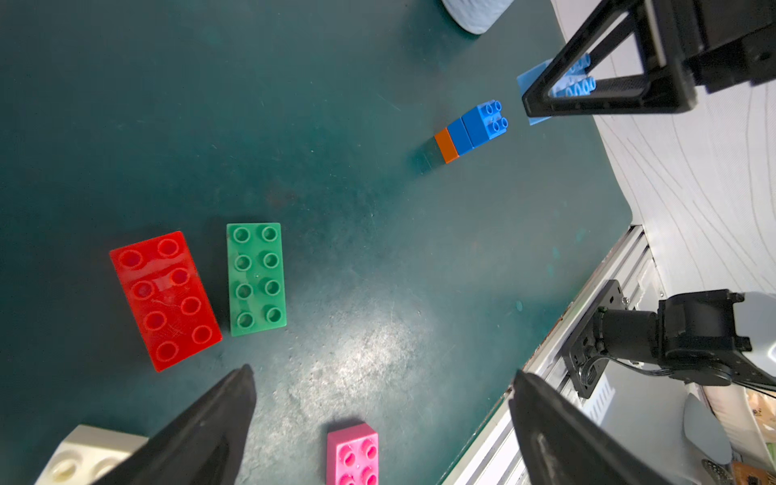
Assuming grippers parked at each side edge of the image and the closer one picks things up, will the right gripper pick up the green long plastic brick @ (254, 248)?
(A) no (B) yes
A
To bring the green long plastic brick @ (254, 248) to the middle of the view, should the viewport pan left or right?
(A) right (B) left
B
